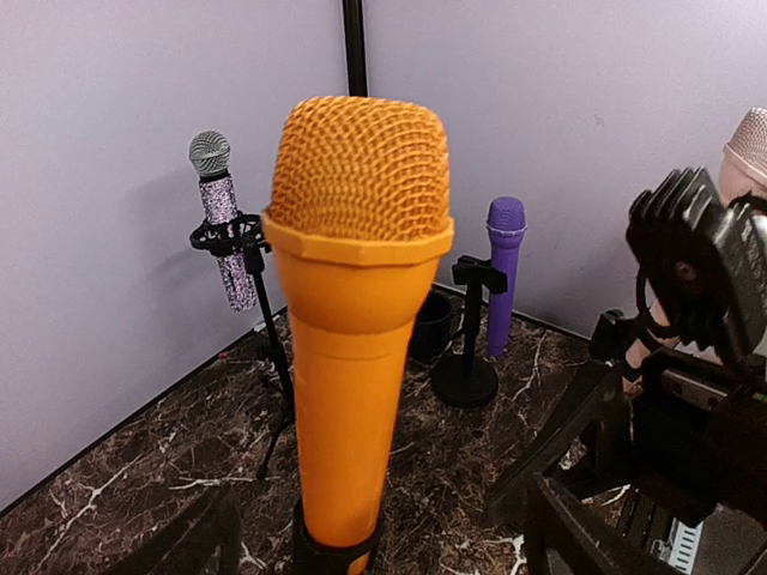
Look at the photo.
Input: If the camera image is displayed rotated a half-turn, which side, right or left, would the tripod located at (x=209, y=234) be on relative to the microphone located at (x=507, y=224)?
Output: right
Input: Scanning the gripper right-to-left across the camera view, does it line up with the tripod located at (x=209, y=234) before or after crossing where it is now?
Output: after
